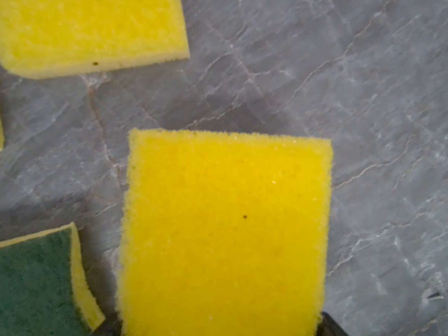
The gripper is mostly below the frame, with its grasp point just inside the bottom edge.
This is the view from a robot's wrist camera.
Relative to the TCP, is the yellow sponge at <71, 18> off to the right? nope
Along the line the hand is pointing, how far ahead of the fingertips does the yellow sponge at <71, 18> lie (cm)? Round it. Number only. 4
